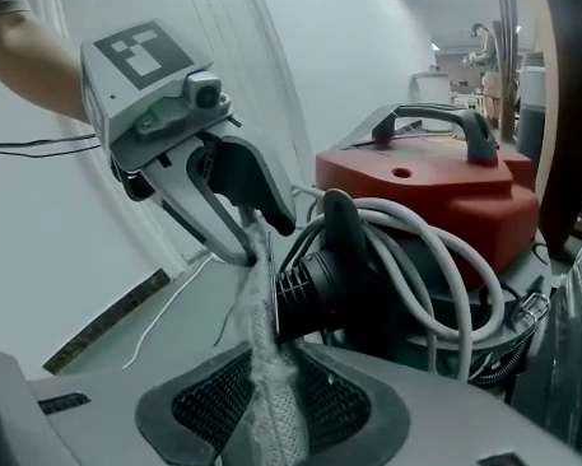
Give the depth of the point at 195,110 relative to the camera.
119 mm, roughly.
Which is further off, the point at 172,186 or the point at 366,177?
The point at 366,177 is the more distant one.
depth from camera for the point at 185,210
Its depth is about 115 mm.
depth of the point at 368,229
Looks like 122 mm.
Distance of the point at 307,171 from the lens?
Maybe 1246 mm.
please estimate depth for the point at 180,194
It's 116 mm away.
